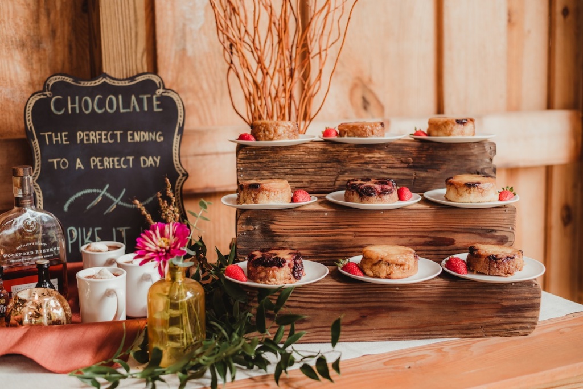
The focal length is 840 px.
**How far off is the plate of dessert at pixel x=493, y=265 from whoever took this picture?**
129.0 cm

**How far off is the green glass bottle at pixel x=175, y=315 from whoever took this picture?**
118.4 cm

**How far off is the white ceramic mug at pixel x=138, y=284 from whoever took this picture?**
134.5 cm

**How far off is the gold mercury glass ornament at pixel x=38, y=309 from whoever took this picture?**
127.2 cm

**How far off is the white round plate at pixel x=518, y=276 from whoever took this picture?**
129.8 cm

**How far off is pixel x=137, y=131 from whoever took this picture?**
157.7 cm

